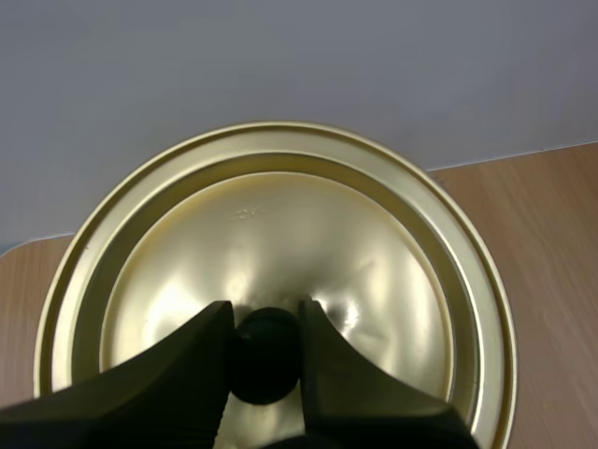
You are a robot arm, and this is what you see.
Q1. Find the distance between the round black knob located at [266, 365] and the camera. Report lengths in inches.
A1. 4.5

Q2. Distance from camera to the spot at [510, 293] minus distance to the spot at [76, 134]: what is it in inches?
A2. 2.8

Q3. Which is farther from the spot the photo was taken from, the spot at [7, 224] or the spot at [70, 82]?
A3. spot at [7, 224]

Q4. Check whether the distance from the camera to the spot at [299, 166] is below 10 inches. Answer yes or no.
A4. Yes

Q5. Straight-line distance, the round black knob located at [266, 365] to the spot at [70, 82] in inches?
A5. 6.0

